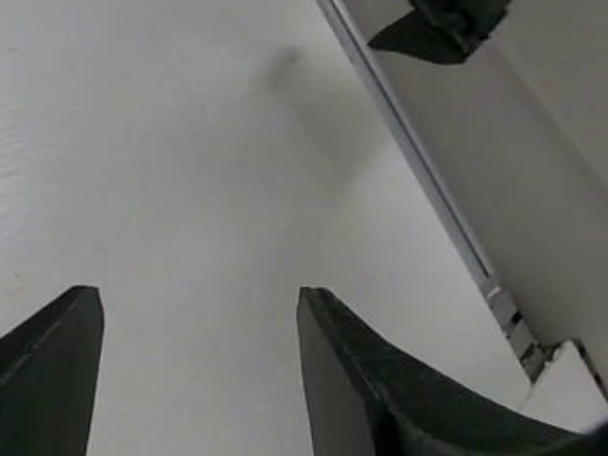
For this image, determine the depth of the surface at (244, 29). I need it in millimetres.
It's about 497 mm away.
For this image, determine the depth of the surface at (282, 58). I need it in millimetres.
It's about 514 mm away.
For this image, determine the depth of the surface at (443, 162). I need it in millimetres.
It's about 656 mm away.
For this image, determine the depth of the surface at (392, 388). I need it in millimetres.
It's about 90 mm away.
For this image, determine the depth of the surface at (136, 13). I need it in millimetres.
It's about 430 mm away.
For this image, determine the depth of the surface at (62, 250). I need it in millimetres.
It's about 337 mm away.
